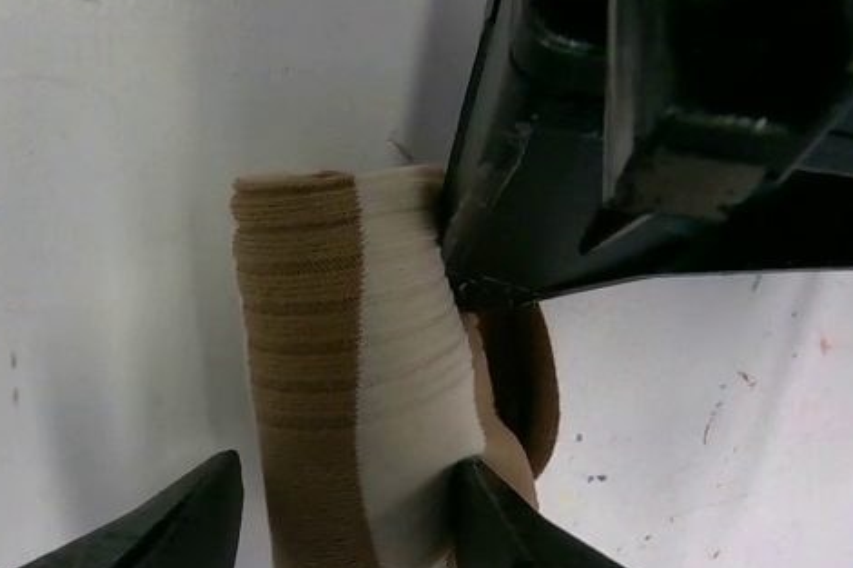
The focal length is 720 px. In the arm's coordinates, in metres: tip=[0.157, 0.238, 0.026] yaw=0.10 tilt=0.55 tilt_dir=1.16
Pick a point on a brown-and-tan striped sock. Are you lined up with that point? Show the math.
Brown-and-tan striped sock: pixel (369, 369)
Where the gripper would land: (345, 471)
Gap right in the image ≈ 0.000 m
Gap up in the image ≈ 0.030 m
Image right, in the arm's axes = (cos(yaw), sin(yaw)) = (cos(0.10), sin(0.10)) = (0.995, 0.100)
Image up, in the arm's axes = (-sin(yaw), cos(yaw)) = (-0.100, 0.995)
Move = gap right * image right + gap up * image up = 0.000 * (0.995, 0.100) + 0.030 * (-0.100, 0.995) = (-0.003, 0.030) m
Target = tip + move = (0.157, 0.238) + (-0.003, 0.030) = (0.154, 0.268) m
Distance to move = sqrt((-0.003)^2 + 0.030^2) = 0.030 m
Lined up (within 0.02 m)? 0.030 >= 0.02, so no
